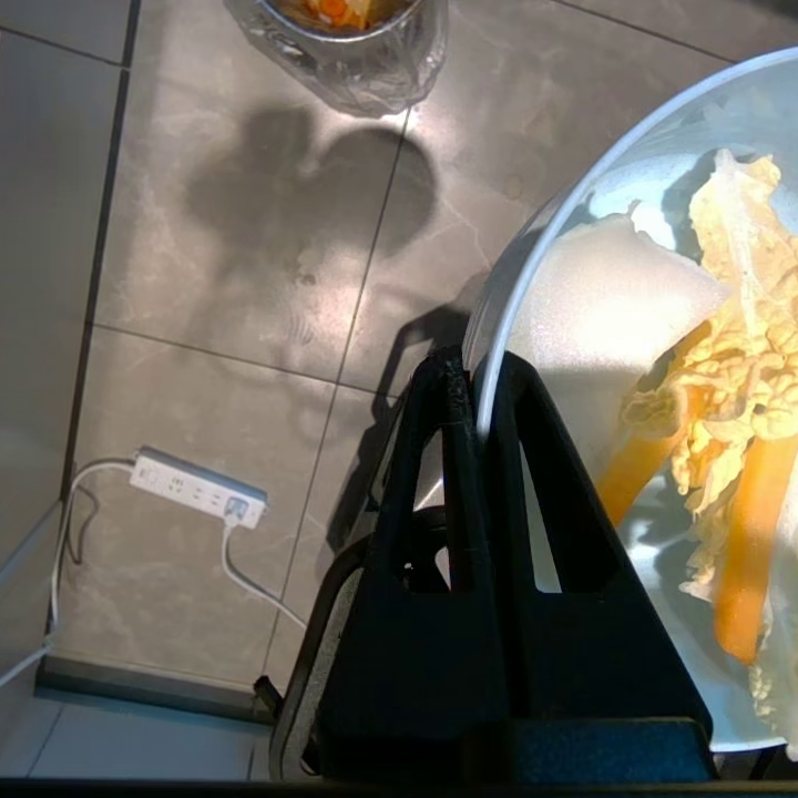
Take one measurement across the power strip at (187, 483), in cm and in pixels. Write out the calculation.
Actual span: about 21.6 cm
Edges: (134, 464), (263, 512)
Span in pixels = sqrt((263 - 134)^2 + (512 - 464)^2) = 138 px
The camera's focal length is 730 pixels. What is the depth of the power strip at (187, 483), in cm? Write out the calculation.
Depth = focal length * actual span / span in pixels = 730 * 21.6 / 138 = 114.3 cm
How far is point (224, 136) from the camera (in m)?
1.005
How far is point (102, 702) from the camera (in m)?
1.279
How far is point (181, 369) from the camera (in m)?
1.121
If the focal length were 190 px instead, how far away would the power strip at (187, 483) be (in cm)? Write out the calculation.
Depth = focal length * actual span / span in pixels = 190 * 21.6 / 138 = 29.7 cm
